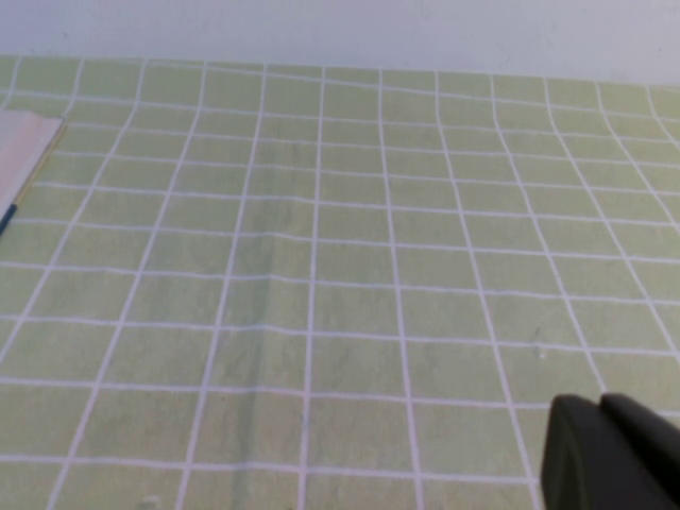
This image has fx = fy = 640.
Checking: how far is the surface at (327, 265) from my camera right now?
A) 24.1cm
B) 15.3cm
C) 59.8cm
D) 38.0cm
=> D
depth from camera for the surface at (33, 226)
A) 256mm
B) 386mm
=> B
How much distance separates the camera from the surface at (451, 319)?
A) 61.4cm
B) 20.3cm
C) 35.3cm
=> C
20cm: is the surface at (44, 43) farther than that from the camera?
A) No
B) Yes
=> B
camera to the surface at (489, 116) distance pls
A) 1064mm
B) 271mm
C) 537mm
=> C
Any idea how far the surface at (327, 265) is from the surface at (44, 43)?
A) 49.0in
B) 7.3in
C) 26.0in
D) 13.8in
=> D
